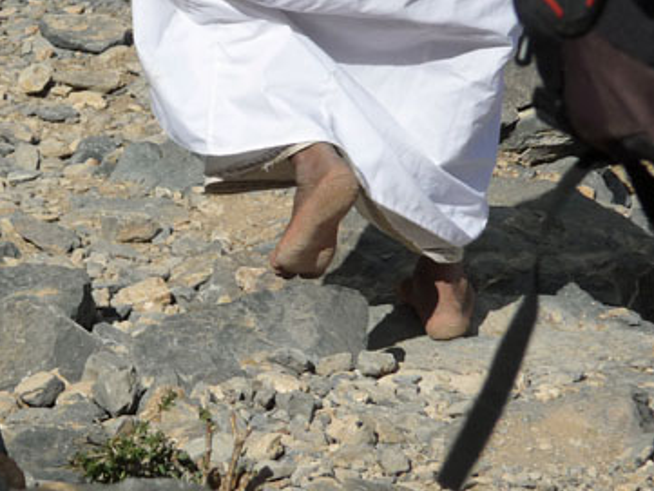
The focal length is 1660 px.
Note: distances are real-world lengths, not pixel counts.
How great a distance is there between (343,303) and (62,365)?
783 millimetres

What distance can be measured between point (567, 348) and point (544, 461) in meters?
0.64

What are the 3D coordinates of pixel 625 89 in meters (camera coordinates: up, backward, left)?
(0.14, -1.55, -0.28)

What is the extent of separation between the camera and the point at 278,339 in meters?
4.23

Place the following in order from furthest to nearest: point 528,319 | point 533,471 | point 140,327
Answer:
point 140,327 → point 533,471 → point 528,319

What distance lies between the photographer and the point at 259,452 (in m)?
3.62

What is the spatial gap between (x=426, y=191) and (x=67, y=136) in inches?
85.0

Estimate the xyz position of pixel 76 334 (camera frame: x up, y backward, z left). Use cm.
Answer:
(-22, -416, 63)

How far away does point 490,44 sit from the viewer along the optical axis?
4.30 m

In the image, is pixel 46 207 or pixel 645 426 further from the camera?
pixel 46 207

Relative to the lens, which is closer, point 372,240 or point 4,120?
point 372,240

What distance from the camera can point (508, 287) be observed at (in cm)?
477

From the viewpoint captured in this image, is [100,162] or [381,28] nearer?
[381,28]

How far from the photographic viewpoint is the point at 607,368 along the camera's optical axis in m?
4.20

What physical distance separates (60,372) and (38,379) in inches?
4.4

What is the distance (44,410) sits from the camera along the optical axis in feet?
12.7

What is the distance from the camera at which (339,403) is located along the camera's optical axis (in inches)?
155

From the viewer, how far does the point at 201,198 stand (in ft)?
17.8

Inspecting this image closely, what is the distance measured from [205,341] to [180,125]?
0.55 metres

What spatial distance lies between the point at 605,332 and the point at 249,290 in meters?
0.99

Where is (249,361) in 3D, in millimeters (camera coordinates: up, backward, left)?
(-287, -4121, 193)

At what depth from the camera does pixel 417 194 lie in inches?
164

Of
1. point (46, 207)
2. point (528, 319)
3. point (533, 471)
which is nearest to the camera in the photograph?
point (528, 319)
